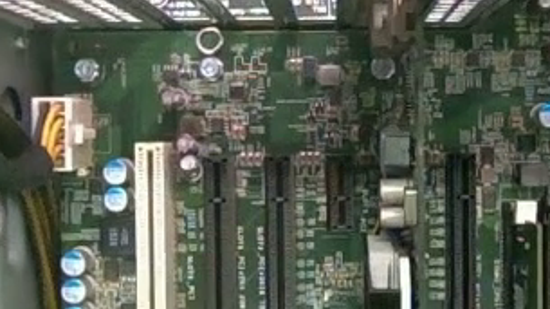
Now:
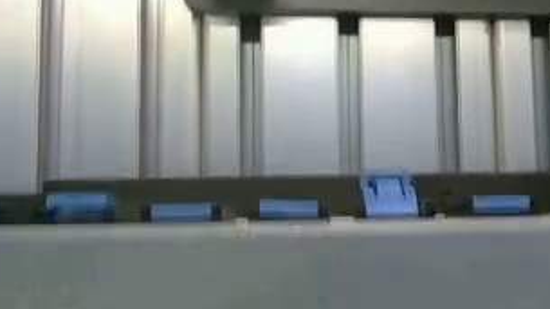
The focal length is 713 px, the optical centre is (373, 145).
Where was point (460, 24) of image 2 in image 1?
out of view
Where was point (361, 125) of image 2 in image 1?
out of view
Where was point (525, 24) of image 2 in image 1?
out of view
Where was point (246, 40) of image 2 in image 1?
out of view
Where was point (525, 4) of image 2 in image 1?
out of view
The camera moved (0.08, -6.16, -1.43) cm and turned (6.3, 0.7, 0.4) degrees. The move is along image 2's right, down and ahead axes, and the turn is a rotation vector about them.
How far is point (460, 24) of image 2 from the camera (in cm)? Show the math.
Same point in image 1: out of view, so can't triangulate
Depth ≈ 29.3 cm
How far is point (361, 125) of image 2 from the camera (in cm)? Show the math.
Same point in image 1: out of view, so can't triangulate
Depth ≈ 28.7 cm
